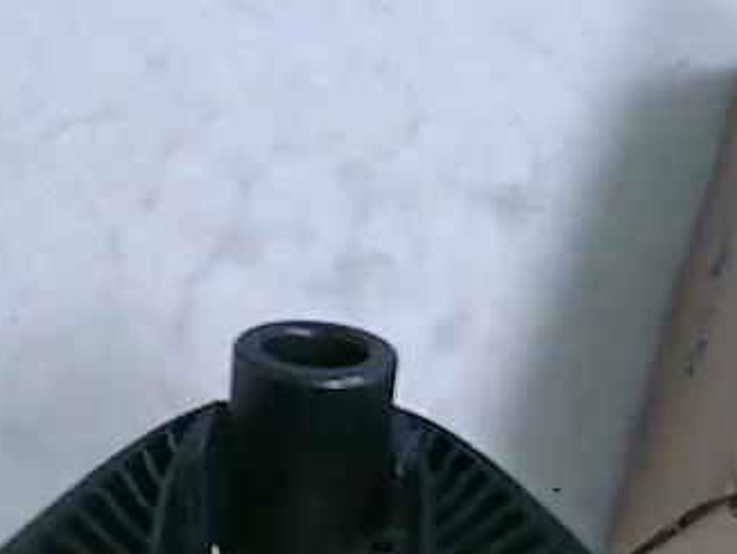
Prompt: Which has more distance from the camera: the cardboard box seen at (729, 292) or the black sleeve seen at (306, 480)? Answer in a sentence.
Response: Seen from the camera, of the black sleeve seen at (306, 480) and the cardboard box seen at (729, 292) the further one is the cardboard box.

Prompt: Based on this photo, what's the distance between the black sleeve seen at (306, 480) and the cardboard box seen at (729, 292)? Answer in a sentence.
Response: The distance of the black sleeve seen at (306, 480) from the cardboard box seen at (729, 292) is about 102 millimeters.

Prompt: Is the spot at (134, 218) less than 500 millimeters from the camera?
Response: Yes.

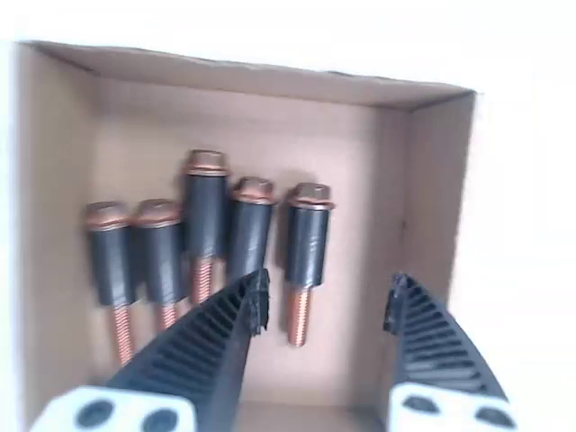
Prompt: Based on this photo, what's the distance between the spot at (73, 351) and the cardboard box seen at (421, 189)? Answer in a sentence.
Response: The distance of the spot at (73, 351) from the cardboard box seen at (421, 189) is about 171 millimeters.

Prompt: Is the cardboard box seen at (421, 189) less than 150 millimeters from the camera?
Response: No.

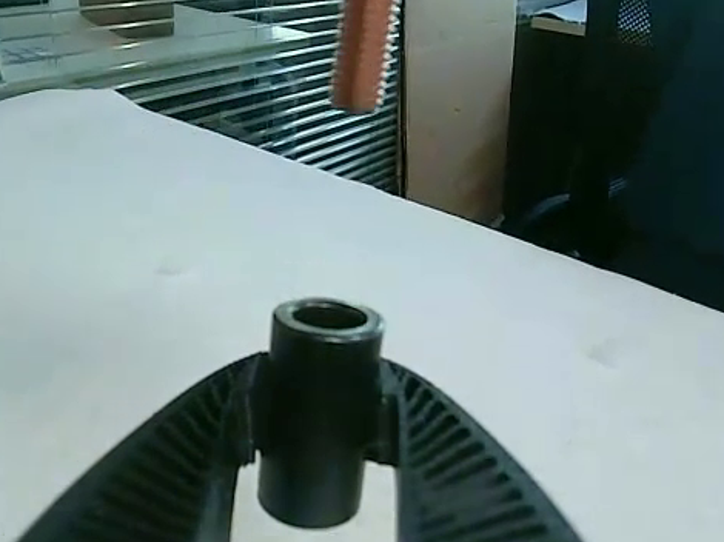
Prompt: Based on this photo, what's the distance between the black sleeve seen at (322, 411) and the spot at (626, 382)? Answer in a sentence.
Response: The distance of the black sleeve seen at (322, 411) from the spot at (626, 382) is about 272 millimeters.

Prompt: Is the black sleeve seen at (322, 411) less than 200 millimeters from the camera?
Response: Yes.

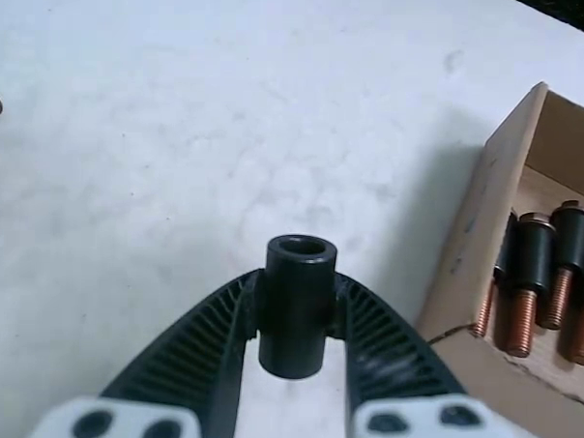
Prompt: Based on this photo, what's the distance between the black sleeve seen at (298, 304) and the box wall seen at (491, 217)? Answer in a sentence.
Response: The distance of the black sleeve seen at (298, 304) from the box wall seen at (491, 217) is about 106 millimeters.

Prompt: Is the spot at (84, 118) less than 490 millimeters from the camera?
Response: Yes.

